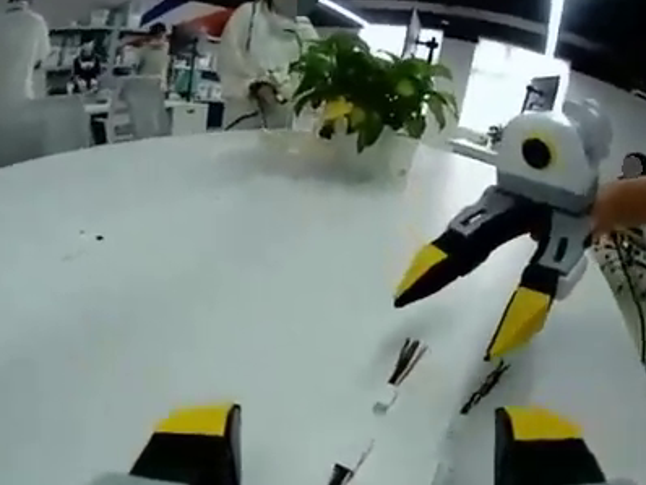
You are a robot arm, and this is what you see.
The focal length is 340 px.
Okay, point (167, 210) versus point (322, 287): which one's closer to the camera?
Point (322, 287)
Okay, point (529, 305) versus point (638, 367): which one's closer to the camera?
Point (529, 305)
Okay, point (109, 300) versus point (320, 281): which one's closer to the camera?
Point (109, 300)
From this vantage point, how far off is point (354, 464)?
0.153 meters
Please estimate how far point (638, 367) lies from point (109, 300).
0.511 meters
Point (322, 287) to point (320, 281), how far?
0.011 meters
